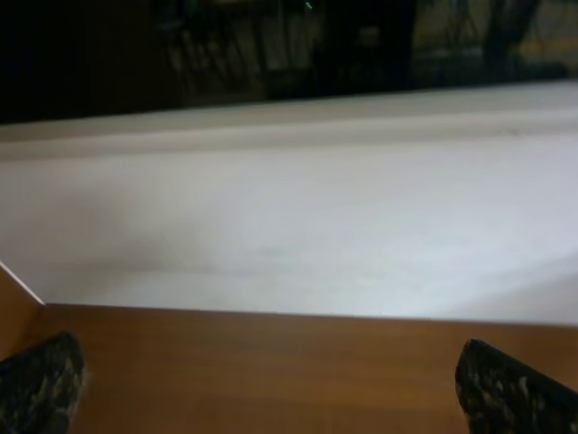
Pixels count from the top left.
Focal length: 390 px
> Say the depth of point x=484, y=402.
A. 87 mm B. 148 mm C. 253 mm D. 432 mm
A
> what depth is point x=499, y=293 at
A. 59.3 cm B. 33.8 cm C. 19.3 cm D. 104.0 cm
A
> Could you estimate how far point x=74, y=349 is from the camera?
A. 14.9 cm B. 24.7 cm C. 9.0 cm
C
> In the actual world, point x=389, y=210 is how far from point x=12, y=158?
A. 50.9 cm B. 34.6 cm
A
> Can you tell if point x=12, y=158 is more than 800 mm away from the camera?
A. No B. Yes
A
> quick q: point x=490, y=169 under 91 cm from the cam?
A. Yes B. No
A
